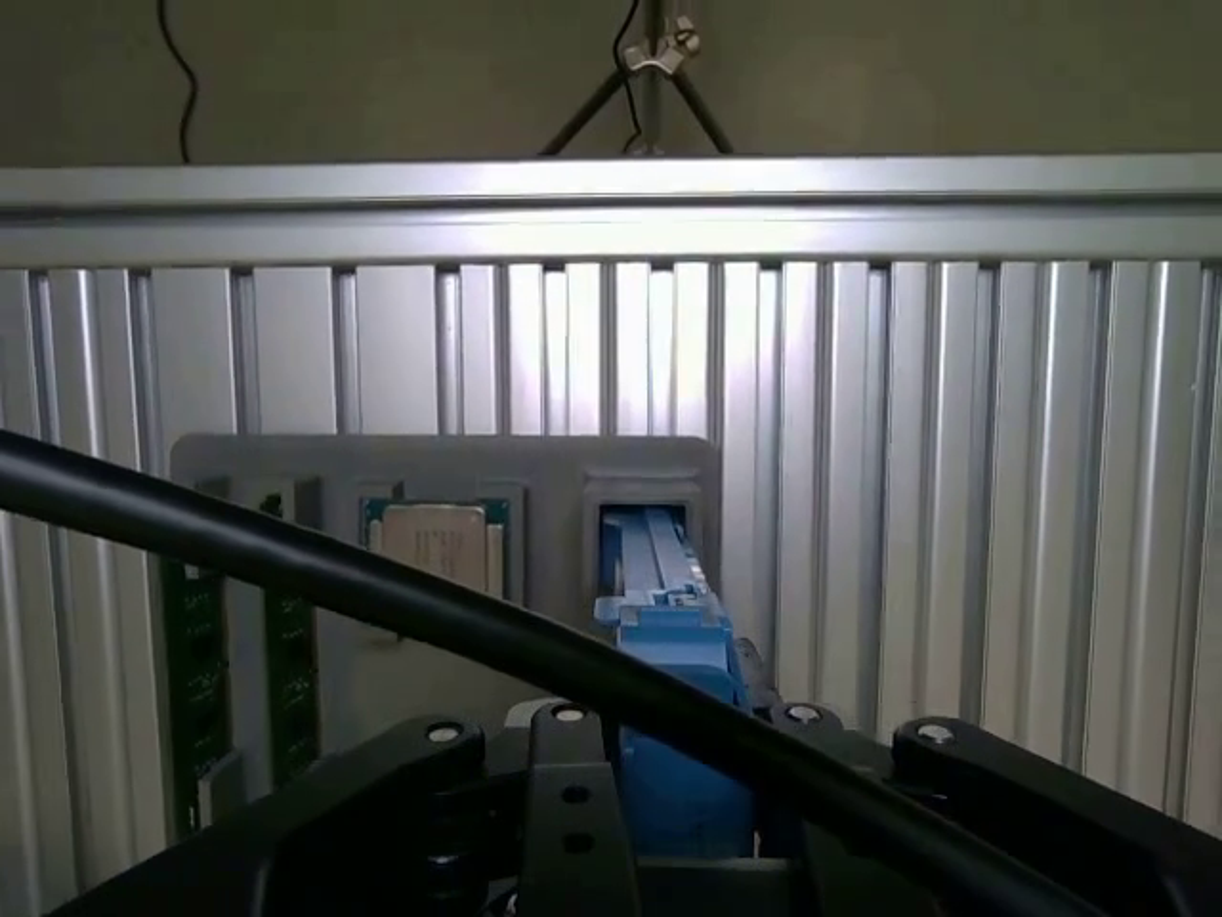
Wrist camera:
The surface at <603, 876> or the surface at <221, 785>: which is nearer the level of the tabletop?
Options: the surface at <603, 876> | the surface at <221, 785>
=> the surface at <221, 785>
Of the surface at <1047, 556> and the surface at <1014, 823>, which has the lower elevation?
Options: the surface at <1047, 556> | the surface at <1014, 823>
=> the surface at <1047, 556>
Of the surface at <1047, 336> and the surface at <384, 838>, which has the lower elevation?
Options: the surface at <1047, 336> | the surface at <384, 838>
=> the surface at <1047, 336>
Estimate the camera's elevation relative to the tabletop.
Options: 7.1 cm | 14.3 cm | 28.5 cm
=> 28.5 cm
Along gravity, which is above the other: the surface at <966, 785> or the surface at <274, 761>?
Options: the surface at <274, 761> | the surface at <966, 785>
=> the surface at <966, 785>
